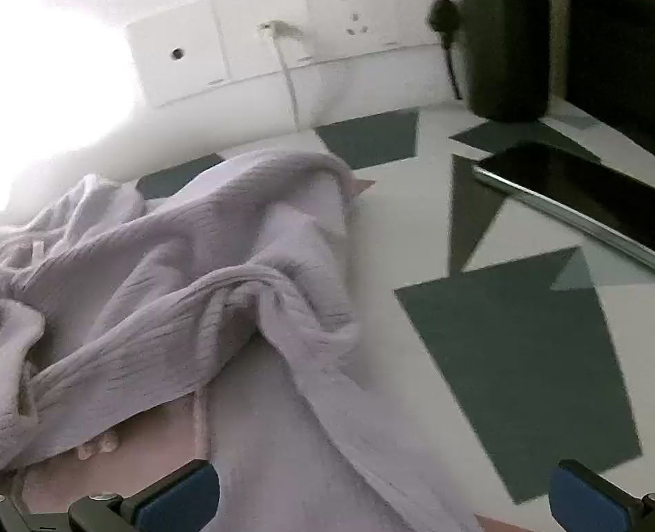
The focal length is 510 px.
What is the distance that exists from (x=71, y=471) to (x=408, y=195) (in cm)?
27.2

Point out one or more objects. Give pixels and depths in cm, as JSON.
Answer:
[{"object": "patterned desk", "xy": [518, 345], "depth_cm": 23.0}, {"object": "phone", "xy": [601, 208], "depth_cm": 28.9}, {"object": "dark bottle", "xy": [501, 2], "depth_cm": 38.6}, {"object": "wall sockets", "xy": [289, 43], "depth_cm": 45.8}]

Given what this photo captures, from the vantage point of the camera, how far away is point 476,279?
0.273 meters

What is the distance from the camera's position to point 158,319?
8.18 inches

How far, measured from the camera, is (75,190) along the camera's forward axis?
1.364 feet

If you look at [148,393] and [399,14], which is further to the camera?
[399,14]

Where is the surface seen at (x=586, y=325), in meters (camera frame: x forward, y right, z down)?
(0.231, 0.127, 0.026)

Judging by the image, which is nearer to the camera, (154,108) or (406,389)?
(406,389)

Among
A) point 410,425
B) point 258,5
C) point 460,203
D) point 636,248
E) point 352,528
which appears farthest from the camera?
point 258,5

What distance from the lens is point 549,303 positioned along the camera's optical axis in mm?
249

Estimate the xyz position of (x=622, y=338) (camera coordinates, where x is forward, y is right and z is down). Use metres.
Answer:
(0.220, 0.142, 0.031)

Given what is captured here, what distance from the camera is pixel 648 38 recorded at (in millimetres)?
363

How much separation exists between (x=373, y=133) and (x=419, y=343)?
265 millimetres

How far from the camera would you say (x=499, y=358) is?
22.6 cm

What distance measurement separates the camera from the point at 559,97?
48.8 centimetres

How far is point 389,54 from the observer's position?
47.7 cm

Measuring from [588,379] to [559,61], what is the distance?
15.97 inches

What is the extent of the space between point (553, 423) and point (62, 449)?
8.60 inches
